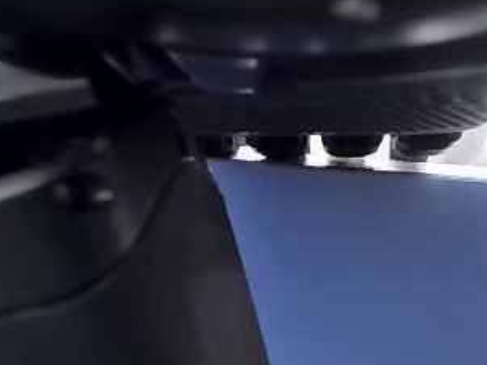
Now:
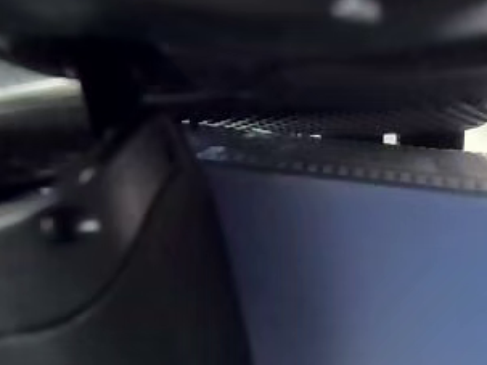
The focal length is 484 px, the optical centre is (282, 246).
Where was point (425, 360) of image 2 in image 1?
out of view
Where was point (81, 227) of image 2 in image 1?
moved
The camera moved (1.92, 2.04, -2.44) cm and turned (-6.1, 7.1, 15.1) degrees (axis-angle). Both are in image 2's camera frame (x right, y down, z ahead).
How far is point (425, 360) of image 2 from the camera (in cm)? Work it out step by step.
Same point in image 1: out of view, so can't triangulate
Depth by eye ≈ 8.5 cm
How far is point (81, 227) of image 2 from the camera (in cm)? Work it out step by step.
Same point in image 1: it moved, so can't triangulate
Depth by eye ≈ 4.9 cm
